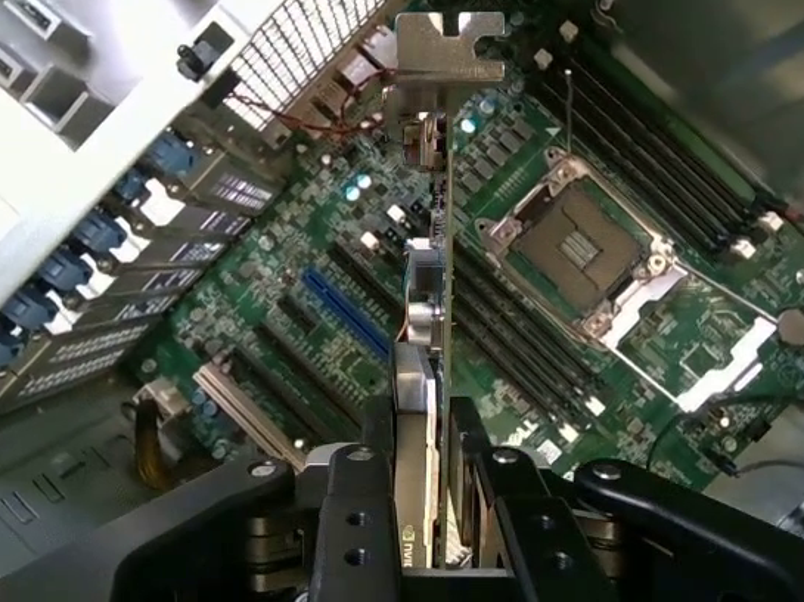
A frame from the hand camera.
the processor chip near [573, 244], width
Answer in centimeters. About 5.8cm, judging by the image.
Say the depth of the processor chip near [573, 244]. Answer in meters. Around 0.320m.
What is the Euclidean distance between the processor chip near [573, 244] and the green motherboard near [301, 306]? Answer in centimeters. Estimated: 15.6cm.
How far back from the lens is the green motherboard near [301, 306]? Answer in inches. It's about 13.1in away.
